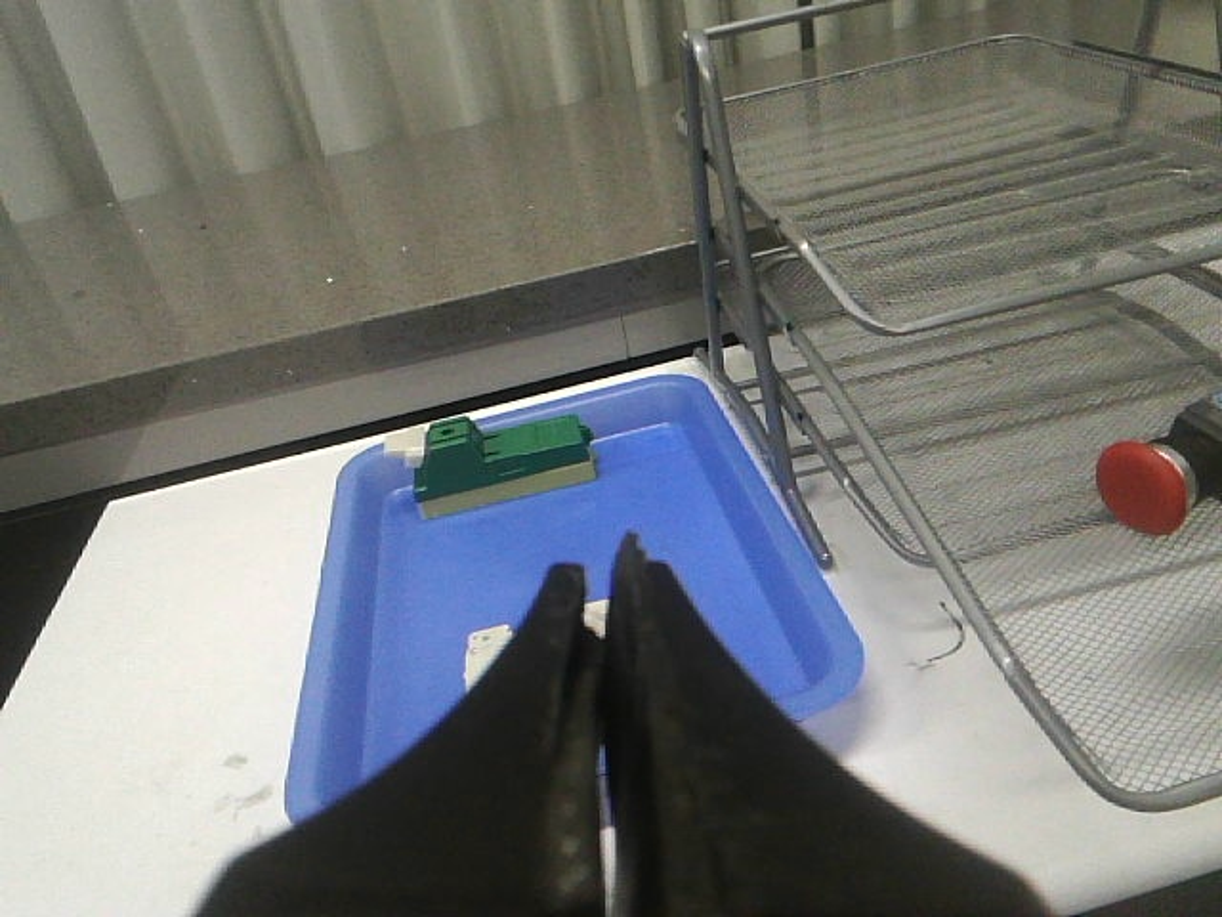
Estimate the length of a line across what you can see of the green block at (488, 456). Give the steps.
Actual size ≈ 11.5 cm
Edge pixels: (416, 474), (590, 433)
Apparent size = √((590 − 416)² + (474 − 433)²) = 179 px
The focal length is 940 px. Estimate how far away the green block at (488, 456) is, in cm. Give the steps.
Distance from the camera = focal length × actual size / apparent size = 940 × 11.5 / 179 = 60.4 cm
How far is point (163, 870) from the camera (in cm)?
41.5
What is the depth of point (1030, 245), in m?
0.467
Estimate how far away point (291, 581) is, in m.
0.583
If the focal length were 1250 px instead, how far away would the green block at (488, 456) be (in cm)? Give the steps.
Distance from the camera = focal length × actual size / apparent size = 1250 × 11.5 / 179 = 80.3 cm
